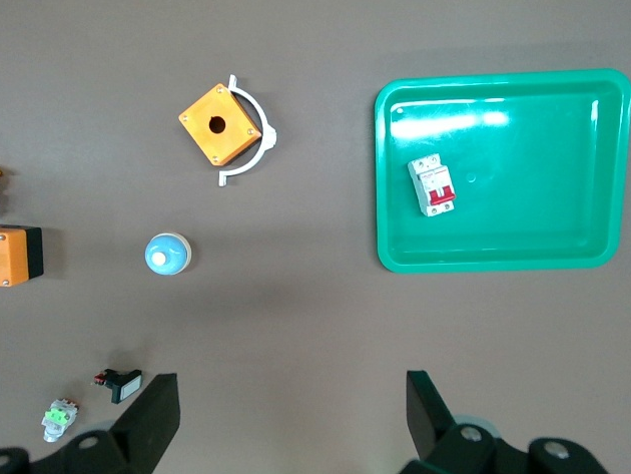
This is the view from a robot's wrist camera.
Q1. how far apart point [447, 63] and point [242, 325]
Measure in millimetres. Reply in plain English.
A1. Point [447, 63] and point [242, 325] are 479 mm apart.

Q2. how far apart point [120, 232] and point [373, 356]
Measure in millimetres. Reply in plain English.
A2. Point [120, 232] and point [373, 356] are 429 mm apart.

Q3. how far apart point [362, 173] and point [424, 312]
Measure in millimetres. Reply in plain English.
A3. Point [362, 173] and point [424, 312] are 227 mm apart.

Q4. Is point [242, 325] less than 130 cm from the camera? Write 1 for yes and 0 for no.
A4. 1

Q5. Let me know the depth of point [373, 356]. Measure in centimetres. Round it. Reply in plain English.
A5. Looking through the camera, point [373, 356] is about 60 cm away.

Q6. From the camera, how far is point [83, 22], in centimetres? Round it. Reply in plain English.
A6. Relative to the camera, point [83, 22] sits at a depth of 54 cm.

